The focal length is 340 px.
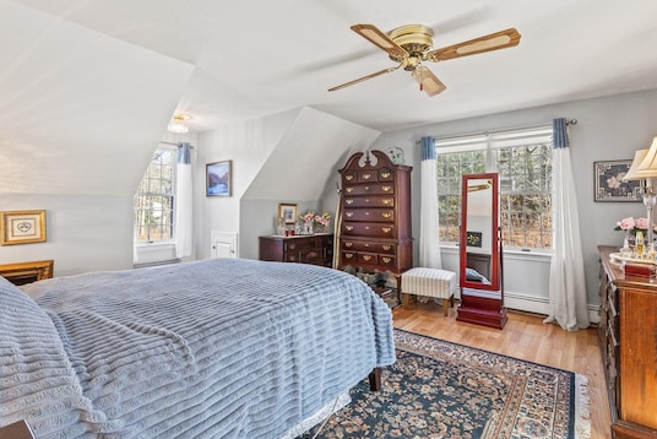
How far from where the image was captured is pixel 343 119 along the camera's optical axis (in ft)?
14.6

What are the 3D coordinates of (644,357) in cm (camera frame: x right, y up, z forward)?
(168, -73, 173)

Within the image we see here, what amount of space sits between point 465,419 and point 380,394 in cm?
56

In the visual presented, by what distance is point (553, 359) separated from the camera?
2775mm

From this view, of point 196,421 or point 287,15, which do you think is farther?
point 287,15

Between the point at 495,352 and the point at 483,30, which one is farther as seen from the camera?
the point at 495,352

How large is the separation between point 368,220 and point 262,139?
1.76m

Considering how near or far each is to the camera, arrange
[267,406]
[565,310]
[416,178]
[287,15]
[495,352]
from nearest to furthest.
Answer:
[267,406]
[287,15]
[495,352]
[565,310]
[416,178]

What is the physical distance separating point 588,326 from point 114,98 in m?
5.03

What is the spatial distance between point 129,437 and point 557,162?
13.7ft

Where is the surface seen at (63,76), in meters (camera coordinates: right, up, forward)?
(-1.92, 1.04, 2.55)

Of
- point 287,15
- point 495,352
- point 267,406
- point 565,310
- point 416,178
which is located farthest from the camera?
point 416,178

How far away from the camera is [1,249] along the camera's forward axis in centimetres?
319

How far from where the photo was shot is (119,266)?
3917mm

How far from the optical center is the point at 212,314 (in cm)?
160

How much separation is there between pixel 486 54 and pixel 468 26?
486mm

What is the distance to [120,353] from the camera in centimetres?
122

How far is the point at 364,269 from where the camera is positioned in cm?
477

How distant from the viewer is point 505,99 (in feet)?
11.6

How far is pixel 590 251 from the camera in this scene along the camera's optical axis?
3534mm

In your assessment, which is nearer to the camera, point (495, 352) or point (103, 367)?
point (103, 367)

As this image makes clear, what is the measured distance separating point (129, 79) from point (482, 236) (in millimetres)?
3721

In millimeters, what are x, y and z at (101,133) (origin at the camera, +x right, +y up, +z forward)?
(-2044, 784, 3161)
